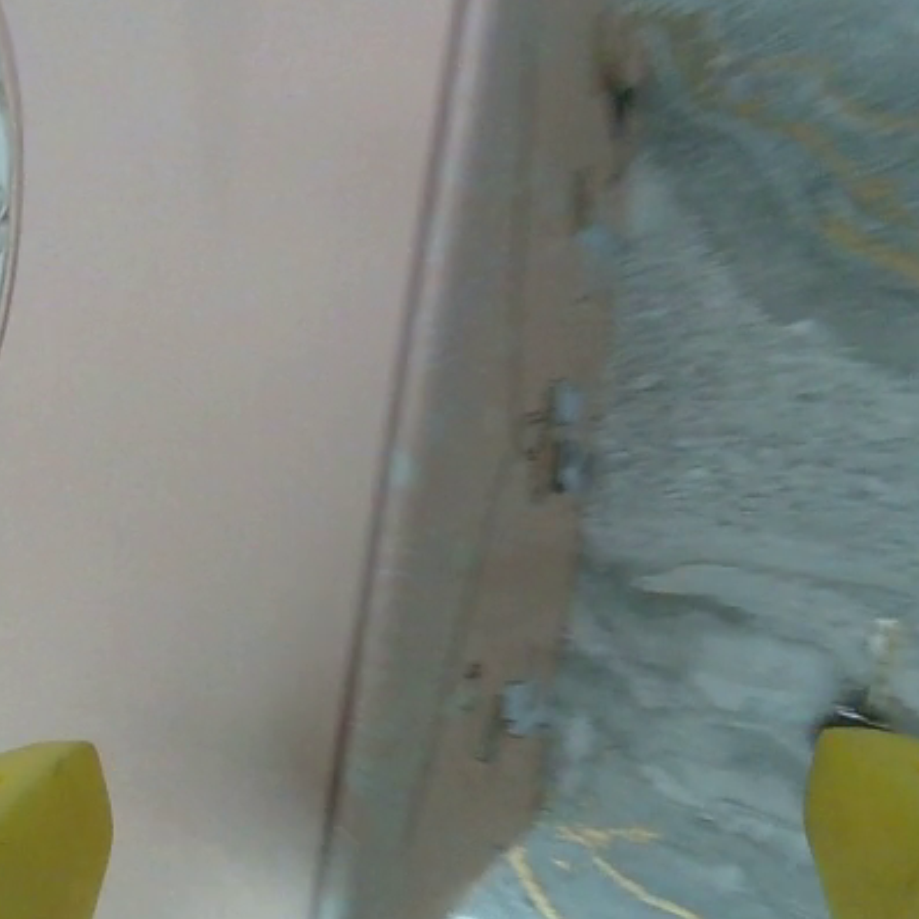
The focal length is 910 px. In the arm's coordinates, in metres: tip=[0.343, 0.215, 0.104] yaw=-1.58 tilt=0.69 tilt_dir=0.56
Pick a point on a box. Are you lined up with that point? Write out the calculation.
Box: at (468, 577)
Where the gripper would land if lowered vertically: (646, 670)
Offset right in the picture ≈ -0.009 m
Offset up in the picture ≈ 0.020 m
Picture right, in the arm's axes = (cos(yaw), sin(yaw)) = (cos(-1.58), sin(-1.58)) = (-0.009, -1.000)
Picture up, in the arm's axes = (-sin(yaw), cos(yaw)) = (1.000, -0.009)
Move = offset right × picture right + offset up × picture up = -0.009 × (-0.009, -1.000) + 0.020 × (1.000, -0.009) = (0.020, 0.009) m
New position = tip + move = (0.343, 0.215) + (0.020, 0.009) = (0.363, 0.224) m
Distance to move = √(0.020² + 0.009²) = 0.022 m
Lined up (within 0.02 m)? 0.022 ≥ 0.02, so no
